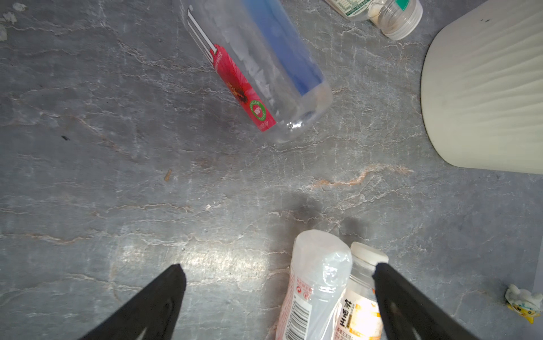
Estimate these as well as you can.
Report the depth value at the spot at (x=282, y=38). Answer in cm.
13.9

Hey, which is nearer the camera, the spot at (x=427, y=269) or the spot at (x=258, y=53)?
spot at (x=258, y=53)

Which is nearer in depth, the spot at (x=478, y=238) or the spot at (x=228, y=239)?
spot at (x=228, y=239)

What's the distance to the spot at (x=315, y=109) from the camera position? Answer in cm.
15.0

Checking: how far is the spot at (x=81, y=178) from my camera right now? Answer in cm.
15.2

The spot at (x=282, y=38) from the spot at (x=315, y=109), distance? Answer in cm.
5.4

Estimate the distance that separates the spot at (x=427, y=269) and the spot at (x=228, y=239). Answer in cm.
32.7

